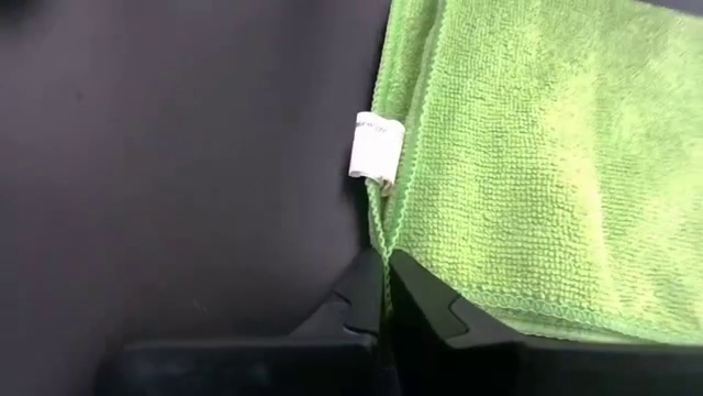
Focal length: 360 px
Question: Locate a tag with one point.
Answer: (377, 149)

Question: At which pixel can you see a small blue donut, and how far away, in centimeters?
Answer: No small blue donut visible

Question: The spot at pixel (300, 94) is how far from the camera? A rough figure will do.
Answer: 13 cm

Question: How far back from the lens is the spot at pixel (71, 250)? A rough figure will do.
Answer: 10 cm

